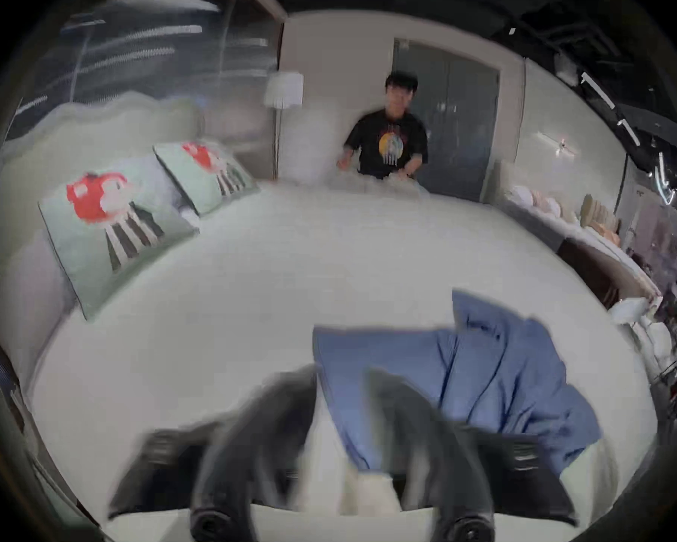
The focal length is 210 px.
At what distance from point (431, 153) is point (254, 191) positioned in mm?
2324

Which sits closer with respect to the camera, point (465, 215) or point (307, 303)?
point (307, 303)

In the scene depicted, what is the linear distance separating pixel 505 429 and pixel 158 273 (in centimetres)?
68.6

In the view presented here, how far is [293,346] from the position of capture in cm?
26.7

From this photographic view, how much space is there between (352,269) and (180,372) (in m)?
0.348

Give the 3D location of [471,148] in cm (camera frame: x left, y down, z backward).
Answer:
(-169.7, -160.9, -211.5)

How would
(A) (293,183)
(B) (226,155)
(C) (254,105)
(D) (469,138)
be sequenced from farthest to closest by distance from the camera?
1. (D) (469,138)
2. (C) (254,105)
3. (A) (293,183)
4. (B) (226,155)

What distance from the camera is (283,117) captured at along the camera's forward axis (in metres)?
2.149

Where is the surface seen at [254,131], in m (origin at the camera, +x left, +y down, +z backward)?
(0.871, -1.432, -1.787)

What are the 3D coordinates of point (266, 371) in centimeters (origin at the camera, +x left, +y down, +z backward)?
(8.9, 12.2, -23.3)

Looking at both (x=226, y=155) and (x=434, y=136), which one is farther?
(x=434, y=136)

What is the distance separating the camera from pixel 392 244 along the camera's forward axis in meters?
0.530

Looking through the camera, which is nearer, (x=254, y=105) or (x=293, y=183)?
(x=293, y=183)

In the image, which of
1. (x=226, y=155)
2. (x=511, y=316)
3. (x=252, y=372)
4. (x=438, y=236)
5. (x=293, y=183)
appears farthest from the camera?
(x=293, y=183)

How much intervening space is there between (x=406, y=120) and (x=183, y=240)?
136.8 cm

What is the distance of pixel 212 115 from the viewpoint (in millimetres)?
1126

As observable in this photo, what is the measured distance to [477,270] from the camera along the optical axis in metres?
0.452

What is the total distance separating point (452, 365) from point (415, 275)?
21.4 centimetres

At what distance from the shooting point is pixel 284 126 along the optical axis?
7.248 ft

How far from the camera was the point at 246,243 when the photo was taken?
50.2 cm

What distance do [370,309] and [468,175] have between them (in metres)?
2.936

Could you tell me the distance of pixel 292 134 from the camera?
225.8cm

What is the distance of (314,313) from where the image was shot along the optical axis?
12.63 inches
